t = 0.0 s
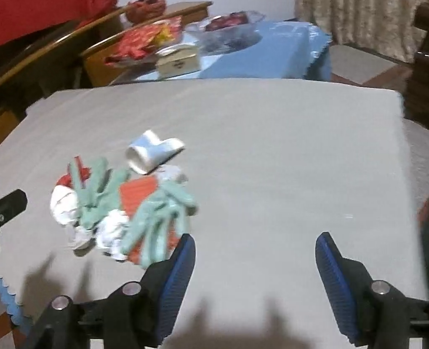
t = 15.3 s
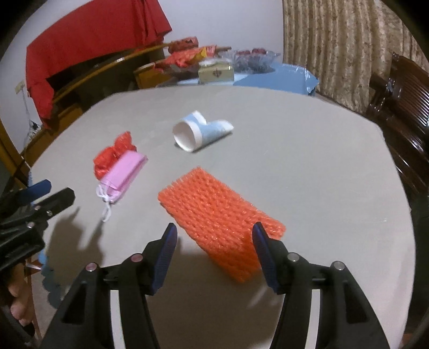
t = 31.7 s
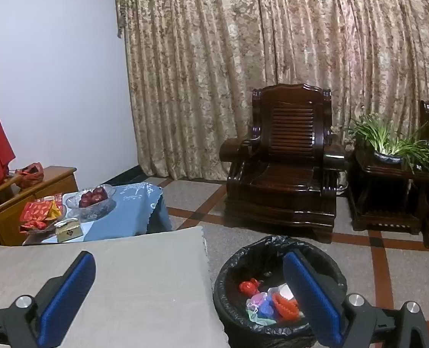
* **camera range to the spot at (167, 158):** 276.8 cm.
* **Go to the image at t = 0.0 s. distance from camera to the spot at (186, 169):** 39.6 cm.
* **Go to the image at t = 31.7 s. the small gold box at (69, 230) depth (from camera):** 80.7 cm.
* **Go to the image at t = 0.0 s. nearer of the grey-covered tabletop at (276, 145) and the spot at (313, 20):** The grey-covered tabletop at (276, 145).
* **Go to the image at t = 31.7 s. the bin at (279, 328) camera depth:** 40.4 cm.
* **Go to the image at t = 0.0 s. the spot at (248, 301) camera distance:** 23.7 cm.
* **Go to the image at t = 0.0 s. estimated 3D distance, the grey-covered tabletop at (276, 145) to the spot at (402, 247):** 23.4 cm.
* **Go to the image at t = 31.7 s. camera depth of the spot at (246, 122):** 225.2 cm.
